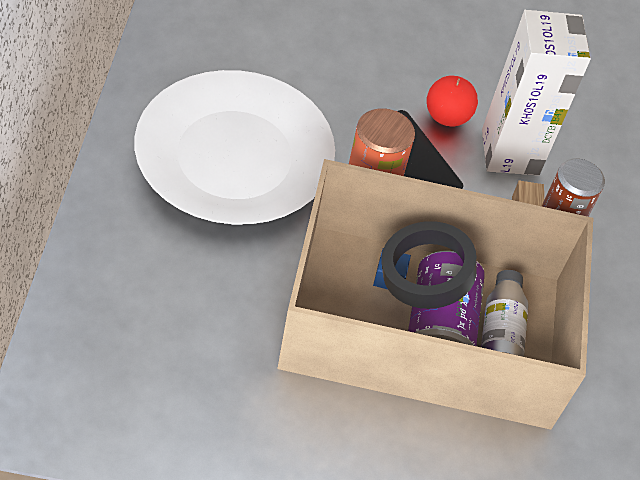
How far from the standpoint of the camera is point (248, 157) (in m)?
1.374

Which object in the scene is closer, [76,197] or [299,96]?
[76,197]

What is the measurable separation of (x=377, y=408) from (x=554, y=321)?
23.9 centimetres

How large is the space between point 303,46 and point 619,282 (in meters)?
0.511

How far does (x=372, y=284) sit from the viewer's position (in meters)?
1.289

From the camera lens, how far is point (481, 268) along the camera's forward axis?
4.088ft

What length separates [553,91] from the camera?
1.292m

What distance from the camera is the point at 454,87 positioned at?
1406 mm

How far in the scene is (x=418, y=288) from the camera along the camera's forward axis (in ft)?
3.875

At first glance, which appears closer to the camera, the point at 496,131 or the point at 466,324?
the point at 466,324

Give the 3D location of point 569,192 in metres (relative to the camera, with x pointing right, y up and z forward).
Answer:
(0.273, 0.052, 1.239)

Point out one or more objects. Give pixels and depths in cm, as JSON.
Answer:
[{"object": "box", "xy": [535, 91], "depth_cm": 129.2}]

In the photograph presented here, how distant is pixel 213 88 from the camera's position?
141.7cm

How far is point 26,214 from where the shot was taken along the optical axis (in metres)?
1.661

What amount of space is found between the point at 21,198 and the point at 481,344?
0.734 metres

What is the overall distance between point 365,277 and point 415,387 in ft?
0.520

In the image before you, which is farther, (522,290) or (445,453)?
(522,290)

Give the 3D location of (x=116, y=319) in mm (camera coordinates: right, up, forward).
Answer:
(-220, -86, 1227)
